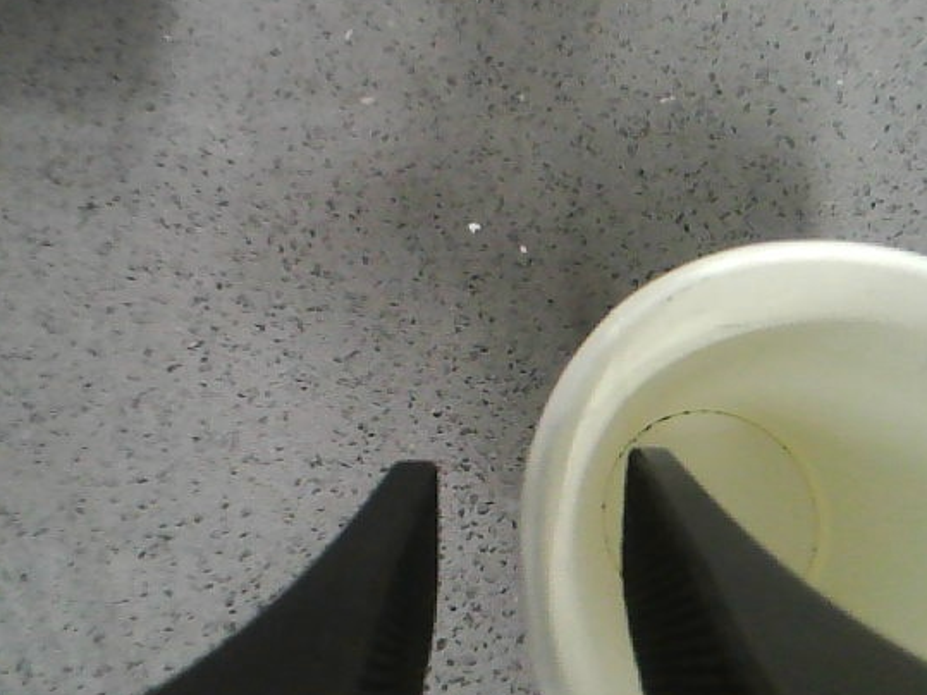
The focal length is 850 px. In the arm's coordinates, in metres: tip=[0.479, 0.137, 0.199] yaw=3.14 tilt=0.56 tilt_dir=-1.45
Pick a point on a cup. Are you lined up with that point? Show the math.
Cup: at (872, 403)
Going straight down, the gripper lands at: (527, 512)
Error right in the picture ~ 0.063 m
Error up in the picture ~ 0.018 m
Picture right, in the arm's axes = (cos(yaw), sin(yaw)) = (cos(3.14), sin(3.14)) = (-1.000, 0.002)
Picture up, in the arm's axes = (-sin(yaw), cos(yaw)) = (-0.002, -1.000)
Move = error right * picture right + error up * picture up = 0.063 * (-1.000, 0.002) + 0.018 * (-0.002, -1.000) = (-0.063, -0.018) m
New position = tip + move = (0.479, 0.137) + (-0.063, -0.018) = (0.416, 0.119) m
Length of the move = sqrt((-0.063)**2 + (-0.018)**2) = 0.066 m
Lined up (within 0.02 m)? 0.066 >= 0.02, so no
